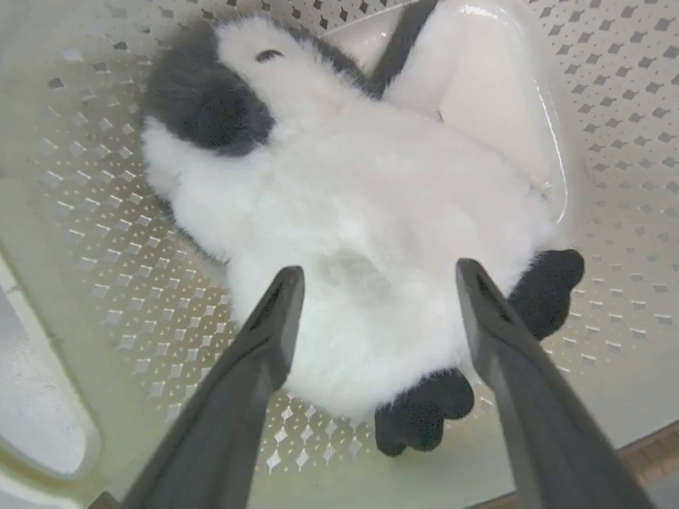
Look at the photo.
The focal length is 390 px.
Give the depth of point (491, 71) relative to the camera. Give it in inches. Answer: About 9.2 in.
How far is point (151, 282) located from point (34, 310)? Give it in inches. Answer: About 2.2 in.
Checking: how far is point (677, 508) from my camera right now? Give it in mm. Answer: About 271 mm.
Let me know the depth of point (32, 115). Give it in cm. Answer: About 18.4 cm.
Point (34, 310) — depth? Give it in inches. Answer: About 6.3 in.
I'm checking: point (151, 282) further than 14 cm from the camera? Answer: Yes.
